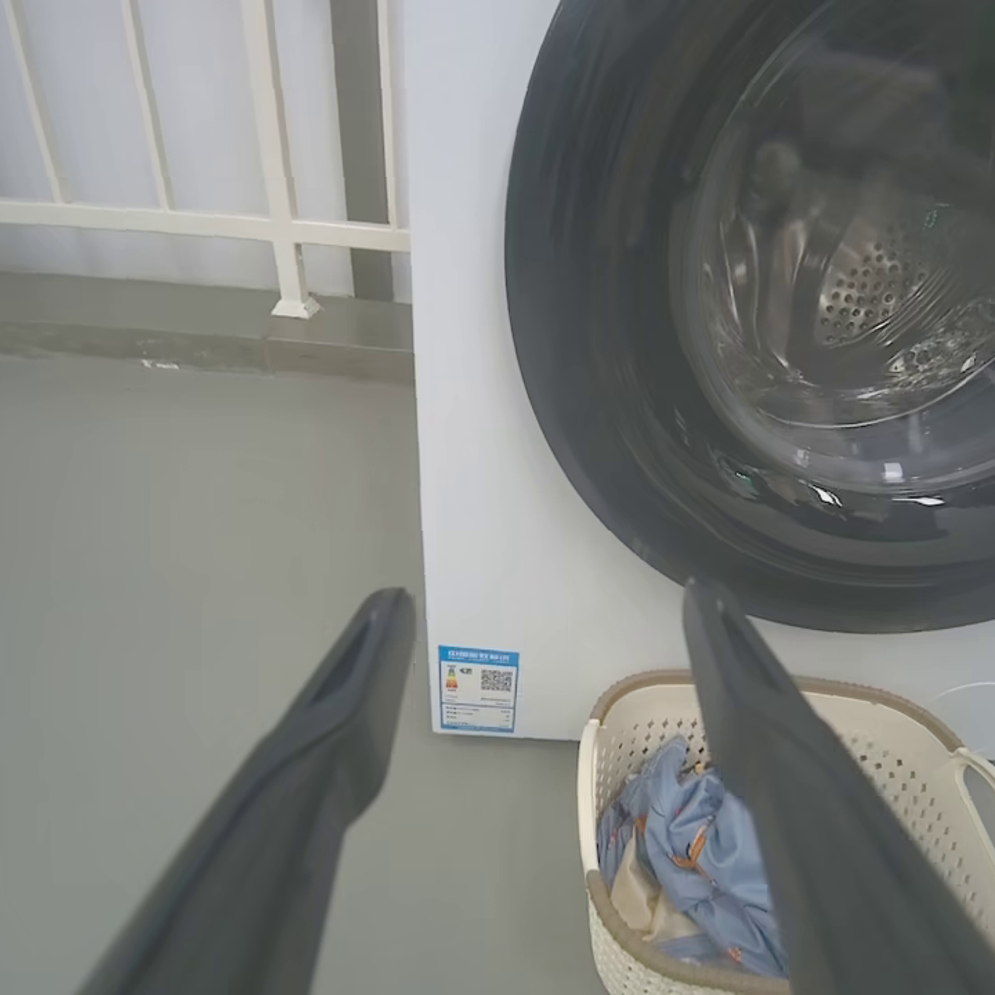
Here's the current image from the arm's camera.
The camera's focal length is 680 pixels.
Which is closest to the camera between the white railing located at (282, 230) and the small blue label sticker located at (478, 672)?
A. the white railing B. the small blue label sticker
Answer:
B
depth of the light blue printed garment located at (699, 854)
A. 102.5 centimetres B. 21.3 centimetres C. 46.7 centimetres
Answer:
C
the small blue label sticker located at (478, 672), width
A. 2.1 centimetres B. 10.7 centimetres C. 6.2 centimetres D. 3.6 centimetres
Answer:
C
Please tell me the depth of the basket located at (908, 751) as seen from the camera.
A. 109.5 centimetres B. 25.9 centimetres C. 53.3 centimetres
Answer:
C
